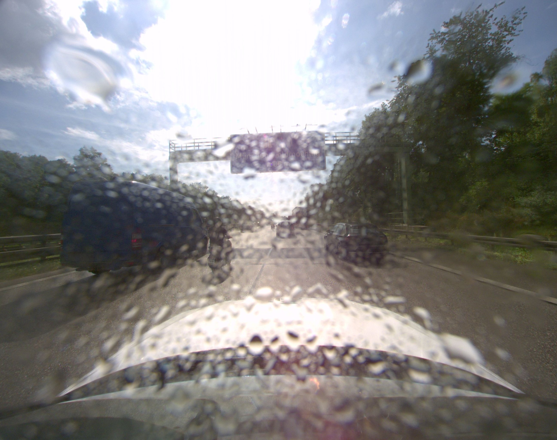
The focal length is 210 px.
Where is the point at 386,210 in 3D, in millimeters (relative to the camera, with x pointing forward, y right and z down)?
(26107, 13102, -1069)

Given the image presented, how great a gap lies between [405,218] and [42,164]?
260 ft

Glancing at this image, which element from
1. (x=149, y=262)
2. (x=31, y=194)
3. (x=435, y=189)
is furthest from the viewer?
(x=31, y=194)

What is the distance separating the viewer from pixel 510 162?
13775 mm

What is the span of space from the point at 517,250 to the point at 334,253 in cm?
770

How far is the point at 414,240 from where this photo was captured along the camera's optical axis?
1336cm

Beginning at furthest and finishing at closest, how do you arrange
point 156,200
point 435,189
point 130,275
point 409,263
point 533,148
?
1. point 435,189
2. point 533,148
3. point 409,263
4. point 156,200
5. point 130,275

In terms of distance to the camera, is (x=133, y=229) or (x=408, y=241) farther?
(x=408, y=241)

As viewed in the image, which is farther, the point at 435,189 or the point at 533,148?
the point at 435,189

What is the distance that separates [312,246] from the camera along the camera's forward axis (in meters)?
11.8

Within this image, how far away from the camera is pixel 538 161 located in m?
11.5

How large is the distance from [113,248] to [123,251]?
7.9 inches

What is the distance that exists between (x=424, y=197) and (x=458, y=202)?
4.59 m

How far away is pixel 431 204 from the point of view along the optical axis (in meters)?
18.3

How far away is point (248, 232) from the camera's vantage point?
28.8 metres

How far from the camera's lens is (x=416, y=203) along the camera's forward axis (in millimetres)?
20218

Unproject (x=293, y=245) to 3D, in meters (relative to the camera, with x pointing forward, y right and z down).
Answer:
(12.90, 0.69, 1.60)

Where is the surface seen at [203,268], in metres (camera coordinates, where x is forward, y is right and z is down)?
(5.32, -2.02, 1.26)

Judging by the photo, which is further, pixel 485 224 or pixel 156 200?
pixel 485 224

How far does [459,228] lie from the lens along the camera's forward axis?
13.4m

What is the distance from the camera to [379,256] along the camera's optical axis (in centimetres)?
795

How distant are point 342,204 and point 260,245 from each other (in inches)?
1595

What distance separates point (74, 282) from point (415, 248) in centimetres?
1314
